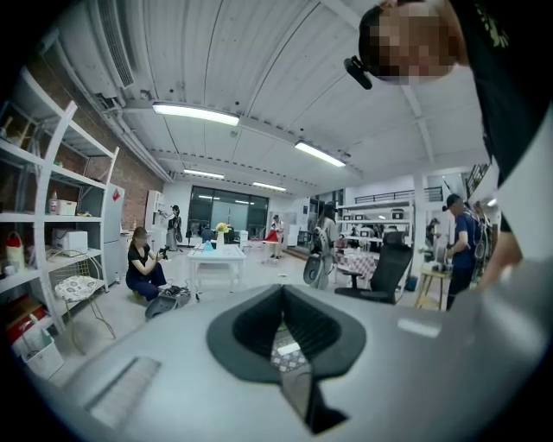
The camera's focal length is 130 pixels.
- How far is pixel (208,154) located from pixel (292,190)?
[A] 10.2 feet [B] 17.8 feet
- A
- camera distance: pixel (234,138) less than pixel (168,294)?
[A] Yes [B] No
- B
- Is pixel (222,211) further back in the scene than pixel (208,154)?
[A] No [B] Yes
- B
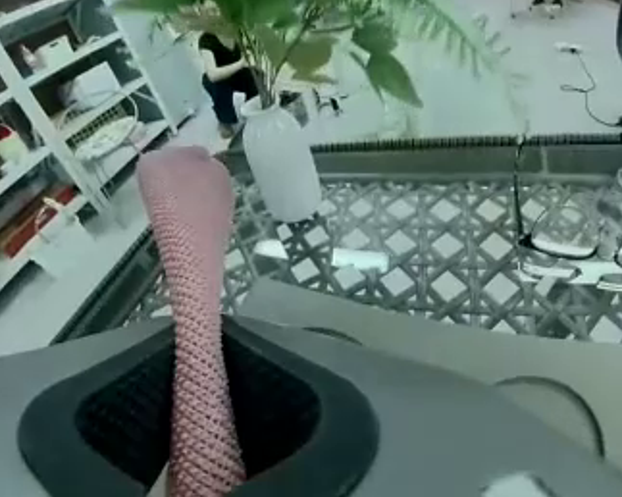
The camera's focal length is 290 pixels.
- How far is pixel (155,143) located from pixel (272,183)?
[A] 2.1 feet [B] 7.8 feet [C] 4.0 feet [D] 14.9 feet
- B
- camera distance: pixel (272,183) less than pixel (413,172)?
[A] Yes [B] No
- A
- Is pixel (155,143) further back in the scene than pixel (12,289)?
[A] Yes [B] No
- A
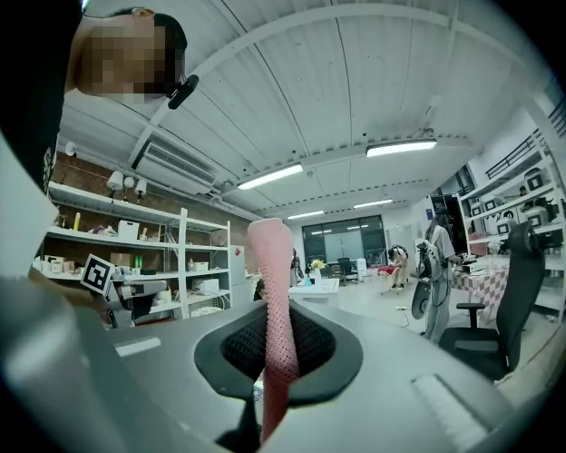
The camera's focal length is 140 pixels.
- How far is pixel (278,147) located from pixel (238,210)?
[A] 10.8 feet [B] 4.0 feet [C] 6.6 feet [D] 17.7 feet
- C
- camera distance: pixel (297,157) less than pixel (316,191)?
[A] Yes [B] No
- A
- Is pixel (238,210) further back in the scene than pixel (278,147)?
[A] No [B] Yes
- B
